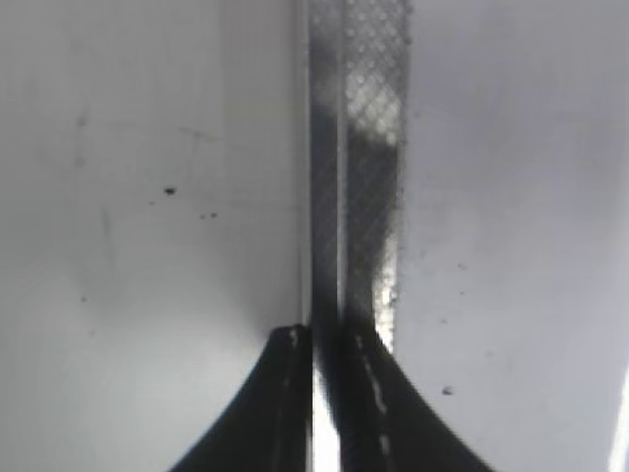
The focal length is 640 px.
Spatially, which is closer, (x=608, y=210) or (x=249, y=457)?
(x=249, y=457)

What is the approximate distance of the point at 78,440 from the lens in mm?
121

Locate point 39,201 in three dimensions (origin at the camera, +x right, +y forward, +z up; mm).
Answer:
(-44, 103, 6)

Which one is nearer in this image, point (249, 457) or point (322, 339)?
point (249, 457)

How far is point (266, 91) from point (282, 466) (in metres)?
0.053

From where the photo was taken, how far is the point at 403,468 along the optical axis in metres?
0.075

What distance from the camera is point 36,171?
3.96 inches

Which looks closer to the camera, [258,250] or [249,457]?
[249,457]

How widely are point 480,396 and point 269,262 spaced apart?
1.96 inches

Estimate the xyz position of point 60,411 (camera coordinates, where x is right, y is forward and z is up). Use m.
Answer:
(-0.047, 0.119, -0.032)

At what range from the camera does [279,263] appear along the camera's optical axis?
0.108 m

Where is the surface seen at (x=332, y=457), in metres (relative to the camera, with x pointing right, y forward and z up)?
(0.003, 0.121, -0.041)

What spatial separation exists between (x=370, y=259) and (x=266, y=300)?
19 mm

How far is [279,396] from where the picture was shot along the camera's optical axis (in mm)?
91

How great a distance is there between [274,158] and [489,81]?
36 millimetres

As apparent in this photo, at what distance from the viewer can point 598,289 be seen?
0.390 ft

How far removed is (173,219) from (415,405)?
48mm

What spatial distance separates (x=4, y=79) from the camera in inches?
3.73

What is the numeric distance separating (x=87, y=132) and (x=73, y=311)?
3.3cm

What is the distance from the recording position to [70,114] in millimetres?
97

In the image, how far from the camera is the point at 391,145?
0.334ft
